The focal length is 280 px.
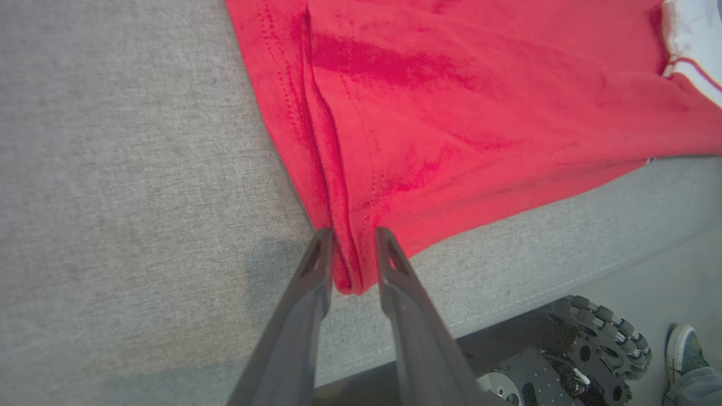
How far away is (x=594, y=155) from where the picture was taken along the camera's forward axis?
0.512ft

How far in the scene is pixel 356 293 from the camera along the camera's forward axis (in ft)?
0.41

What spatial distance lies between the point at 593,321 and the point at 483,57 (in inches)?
18.71

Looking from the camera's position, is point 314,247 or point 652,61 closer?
point 314,247

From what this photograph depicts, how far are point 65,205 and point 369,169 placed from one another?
4.54 inches

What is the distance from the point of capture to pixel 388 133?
0.397 feet

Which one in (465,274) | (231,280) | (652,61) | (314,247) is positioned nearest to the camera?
(314,247)

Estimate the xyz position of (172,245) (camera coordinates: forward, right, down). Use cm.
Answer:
(10.7, -7.4, 1.2)

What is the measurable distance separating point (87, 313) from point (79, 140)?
65 mm

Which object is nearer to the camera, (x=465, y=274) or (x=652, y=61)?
(x=465, y=274)

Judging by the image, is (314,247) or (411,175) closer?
(314,247)

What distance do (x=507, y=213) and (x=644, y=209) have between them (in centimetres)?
13.9

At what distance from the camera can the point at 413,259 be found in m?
0.14

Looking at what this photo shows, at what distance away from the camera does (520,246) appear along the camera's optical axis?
0.16 metres

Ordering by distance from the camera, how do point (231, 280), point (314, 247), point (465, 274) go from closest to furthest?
point (314, 247), point (231, 280), point (465, 274)

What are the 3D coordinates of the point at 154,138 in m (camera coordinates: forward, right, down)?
(0.105, -0.080, -0.030)

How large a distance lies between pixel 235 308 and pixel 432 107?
12.9 cm

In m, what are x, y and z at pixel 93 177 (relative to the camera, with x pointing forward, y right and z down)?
(0.099, -0.100, -0.014)

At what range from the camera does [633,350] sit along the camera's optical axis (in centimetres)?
39.5

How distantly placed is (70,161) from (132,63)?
4.4 cm

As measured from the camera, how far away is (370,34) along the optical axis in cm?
11.9

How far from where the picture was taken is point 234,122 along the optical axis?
0.11m

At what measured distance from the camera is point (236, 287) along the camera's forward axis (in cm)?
11.5
